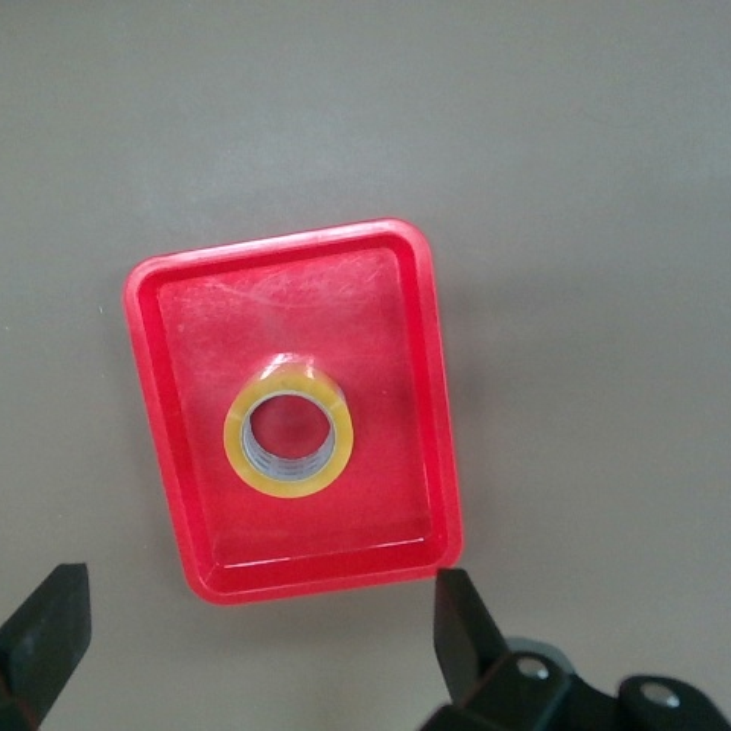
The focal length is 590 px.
the move, not forward, that aims the claw at the red tray near (331, 305)?
Jog 3.6 cm right and 7.3 cm up.
Estimate the straight-line distance from the gripper tips to the tape near (277, 475).
It measures 36.1 cm.
How far in front of the tool tip does the red tray near (331, 305) sit along the gripper's axis, ignoring sideways offset?
Close to 37.8 cm.
